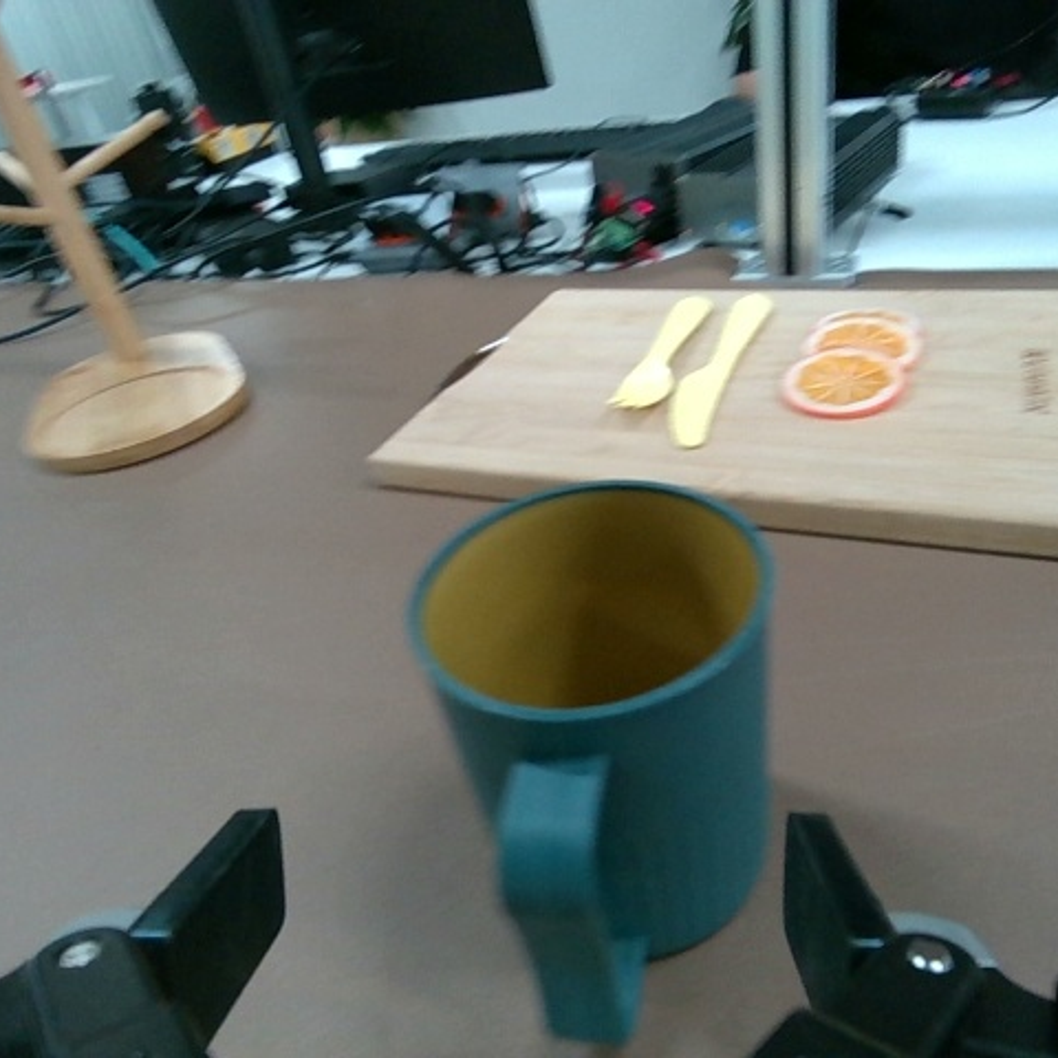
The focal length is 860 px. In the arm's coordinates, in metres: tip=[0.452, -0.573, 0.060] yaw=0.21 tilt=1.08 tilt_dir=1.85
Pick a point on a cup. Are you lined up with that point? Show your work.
Cup: pixel (600, 730)
Where the gripper would land if lowered straight down: (533, 861)
Gap right in the picture ≈ 0.016 m
Gap up in the picture ≈ 0.012 m
Picture right, in the arm's axes = (cos(yaw), sin(yaw)) = (cos(0.21), sin(0.21)) = (0.978, 0.208)
Picture up, in the arm's axes = (-sin(yaw), cos(yaw)) = (-0.208, 0.978)
Move = gap right × picture right + gap up × picture up = 0.016 × (0.978, 0.208) + 0.012 × (-0.208, 0.978) = (0.013, 0.015) m
New position = tip + move = (0.452, -0.573) + (0.013, 0.015) = (0.465, -0.558) m
Length of the move = √(0.013² + 0.015²) = 0.01985 m
Lined up (within 0.02 m)? 0.01985 < 0.02, so yes
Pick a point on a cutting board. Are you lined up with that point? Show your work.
Cutting board: pixel (799, 422)
Where the gripper would land if lowered straight down: (533, 861)
Gap right in the picture ≈ 0.105 m
Gap up in the picture ≈ 0.260 m
Picture right, in the arm's axes = (cos(yaw), sin(yaw)) = (cos(0.21), sin(0.21)) = (0.978, 0.208)
Picture up, in the arm's axes = (-sin(yaw), cos(yaw)) = (-0.208, 0.978)
Move = gap right × picture right + gap up × picture up = 0.105 × (0.978, 0.208) + 0.260 × (-0.208, 0.978) = (0.049, 0.276) m
New position = tip + move = (0.452, -0.573) + (0.049, 0.276) = (0.501, -0.297) m
Length of the move = √(0.049² + 0.276²) = 0.280 m
Lined up (within 0.02 m)? 0.280 ≥ 0.02, so no
